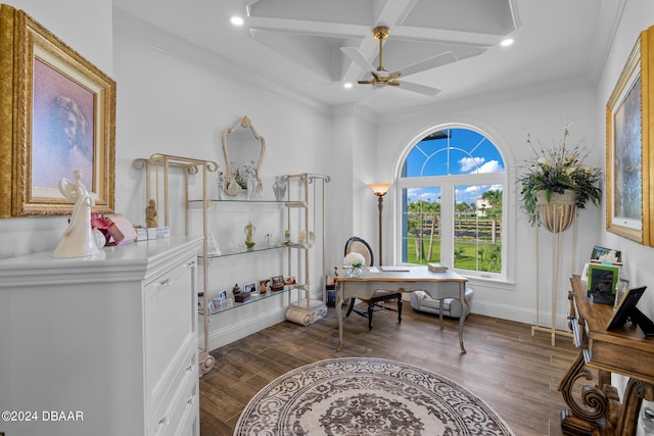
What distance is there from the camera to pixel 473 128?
4.25 metres

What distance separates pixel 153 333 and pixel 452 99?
15.0 ft

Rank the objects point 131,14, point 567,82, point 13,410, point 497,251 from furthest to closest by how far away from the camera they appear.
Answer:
point 497,251 → point 567,82 → point 131,14 → point 13,410

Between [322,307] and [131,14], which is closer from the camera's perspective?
[131,14]

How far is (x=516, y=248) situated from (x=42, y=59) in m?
4.65

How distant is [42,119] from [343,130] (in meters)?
3.81

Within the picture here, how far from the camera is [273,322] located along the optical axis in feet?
12.3

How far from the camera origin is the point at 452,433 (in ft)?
6.31

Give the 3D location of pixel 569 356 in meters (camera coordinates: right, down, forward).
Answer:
(2.41, 1.38, 2.93)

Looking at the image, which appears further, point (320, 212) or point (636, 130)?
point (320, 212)

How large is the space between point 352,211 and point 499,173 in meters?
2.12

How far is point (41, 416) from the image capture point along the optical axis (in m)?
0.93

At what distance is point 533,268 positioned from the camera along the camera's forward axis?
12.4ft

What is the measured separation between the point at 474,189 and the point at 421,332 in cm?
221

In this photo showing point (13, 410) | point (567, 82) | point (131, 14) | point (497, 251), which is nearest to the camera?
point (13, 410)

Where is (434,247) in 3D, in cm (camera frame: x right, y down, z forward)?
(172, 47, 470)

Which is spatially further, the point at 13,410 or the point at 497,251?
the point at 497,251

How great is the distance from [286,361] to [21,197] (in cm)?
238

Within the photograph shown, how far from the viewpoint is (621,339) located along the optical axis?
50.2 inches

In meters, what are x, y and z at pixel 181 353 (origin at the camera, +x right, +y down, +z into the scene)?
(-0.69, 0.64, 1.40)

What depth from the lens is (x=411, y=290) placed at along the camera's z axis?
2.99 metres

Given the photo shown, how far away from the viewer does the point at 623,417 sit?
1388 mm

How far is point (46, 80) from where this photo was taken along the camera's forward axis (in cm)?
123
